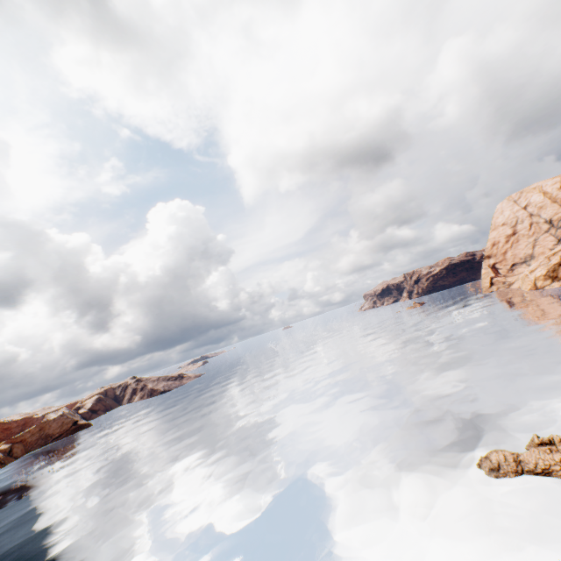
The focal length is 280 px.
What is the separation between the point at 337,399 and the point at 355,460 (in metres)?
16.2

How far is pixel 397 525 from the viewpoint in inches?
621

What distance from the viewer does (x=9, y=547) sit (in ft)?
95.0

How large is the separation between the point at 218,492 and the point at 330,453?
10885mm

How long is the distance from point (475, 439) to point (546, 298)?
52.3m

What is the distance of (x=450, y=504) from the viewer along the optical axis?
52.5 feet

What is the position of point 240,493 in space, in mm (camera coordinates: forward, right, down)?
(24312, -3457, 18424)

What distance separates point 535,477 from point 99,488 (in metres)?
46.1

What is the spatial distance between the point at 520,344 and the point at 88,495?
58484mm

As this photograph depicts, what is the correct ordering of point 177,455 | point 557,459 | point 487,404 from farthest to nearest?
point 177,455
point 487,404
point 557,459

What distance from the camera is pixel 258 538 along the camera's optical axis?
60.3 ft

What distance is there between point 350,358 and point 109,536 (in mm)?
48469

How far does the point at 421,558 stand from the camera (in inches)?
531

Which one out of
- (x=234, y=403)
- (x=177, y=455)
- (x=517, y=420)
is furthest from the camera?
(x=234, y=403)

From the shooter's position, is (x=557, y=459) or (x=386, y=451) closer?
(x=557, y=459)

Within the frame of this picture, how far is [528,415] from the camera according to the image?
2153cm

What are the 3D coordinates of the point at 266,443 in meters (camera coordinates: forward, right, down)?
(32.88, -1.70, 19.06)

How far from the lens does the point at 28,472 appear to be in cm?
5888

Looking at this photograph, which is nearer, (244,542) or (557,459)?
(557,459)

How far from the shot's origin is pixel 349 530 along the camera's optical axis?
16.5 meters

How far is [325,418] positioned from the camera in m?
34.0

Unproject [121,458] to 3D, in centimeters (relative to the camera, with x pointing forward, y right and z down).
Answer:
(4672, -2650, 2956)

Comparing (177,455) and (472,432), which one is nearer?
(472,432)
